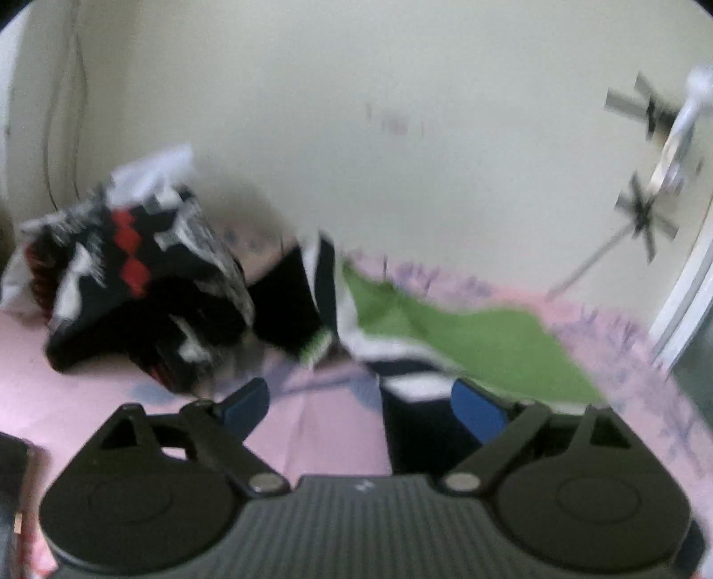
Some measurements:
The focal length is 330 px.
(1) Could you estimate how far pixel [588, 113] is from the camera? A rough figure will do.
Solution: The distance from the camera to pixel [588, 113] is 37 cm.
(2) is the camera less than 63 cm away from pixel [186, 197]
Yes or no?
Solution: yes
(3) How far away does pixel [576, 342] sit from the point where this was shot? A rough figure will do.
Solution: The camera sees pixel [576, 342] at a depth of 48 cm.
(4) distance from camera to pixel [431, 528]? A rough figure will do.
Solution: The z-distance from the camera to pixel [431, 528] is 5 cm.
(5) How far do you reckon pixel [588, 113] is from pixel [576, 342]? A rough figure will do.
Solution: The vector from pixel [588, 113] to pixel [576, 342] has a length of 39 cm.
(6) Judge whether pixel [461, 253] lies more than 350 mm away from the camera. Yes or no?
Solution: yes
